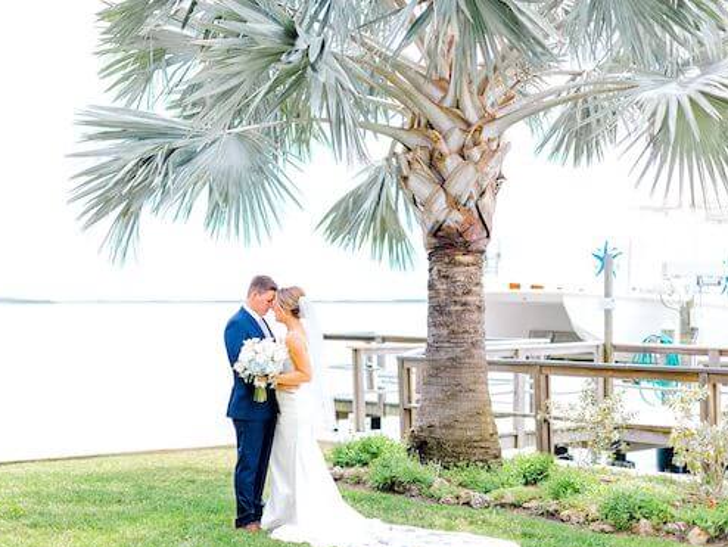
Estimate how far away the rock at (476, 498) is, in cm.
871.9
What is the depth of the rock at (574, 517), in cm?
802.3
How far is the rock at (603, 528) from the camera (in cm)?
772.7
